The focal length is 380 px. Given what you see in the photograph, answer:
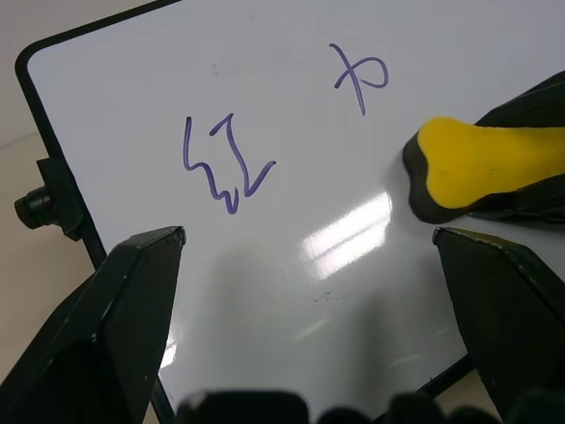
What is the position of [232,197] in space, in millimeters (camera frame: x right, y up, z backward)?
(-20, 6, -150)

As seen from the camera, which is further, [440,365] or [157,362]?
[440,365]

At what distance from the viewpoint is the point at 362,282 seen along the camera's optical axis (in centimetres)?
14.0

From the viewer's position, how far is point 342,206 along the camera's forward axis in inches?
5.94

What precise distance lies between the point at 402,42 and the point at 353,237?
10.5 centimetres

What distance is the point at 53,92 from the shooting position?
0.162 metres

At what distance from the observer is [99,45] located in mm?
172

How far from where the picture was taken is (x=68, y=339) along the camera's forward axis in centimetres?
5.9

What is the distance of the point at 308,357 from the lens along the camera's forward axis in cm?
12.9

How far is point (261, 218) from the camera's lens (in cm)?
14.7

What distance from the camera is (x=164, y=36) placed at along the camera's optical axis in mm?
177

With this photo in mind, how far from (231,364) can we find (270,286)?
0.029 meters

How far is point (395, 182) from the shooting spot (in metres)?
0.156

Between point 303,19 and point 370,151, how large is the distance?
7.8 centimetres

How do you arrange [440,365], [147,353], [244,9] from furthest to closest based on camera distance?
[244,9]
[440,365]
[147,353]

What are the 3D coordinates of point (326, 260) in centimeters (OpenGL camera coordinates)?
(1.6, -1.8, -14.2)

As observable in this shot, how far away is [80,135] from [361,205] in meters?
0.118

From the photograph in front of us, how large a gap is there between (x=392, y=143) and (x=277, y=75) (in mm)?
60

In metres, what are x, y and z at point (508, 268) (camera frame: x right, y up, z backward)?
(0.044, -0.011, -0.074)

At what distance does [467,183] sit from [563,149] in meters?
0.044

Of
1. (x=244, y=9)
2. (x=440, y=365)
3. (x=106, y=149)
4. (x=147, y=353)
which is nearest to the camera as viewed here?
(x=147, y=353)

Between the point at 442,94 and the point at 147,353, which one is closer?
the point at 147,353

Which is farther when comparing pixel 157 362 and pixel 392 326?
pixel 392 326
